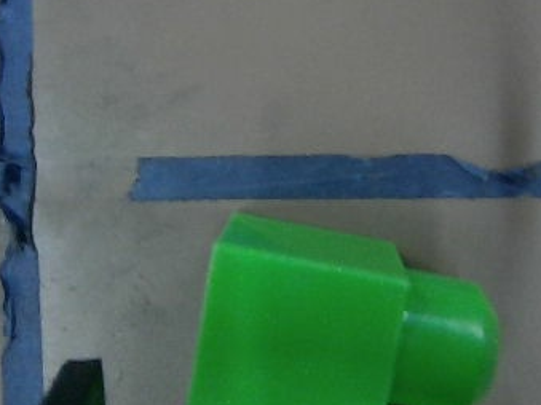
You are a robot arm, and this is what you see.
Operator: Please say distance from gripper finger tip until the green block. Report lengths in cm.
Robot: Distance from the fingertips to the green block: 2.7 centimetres.
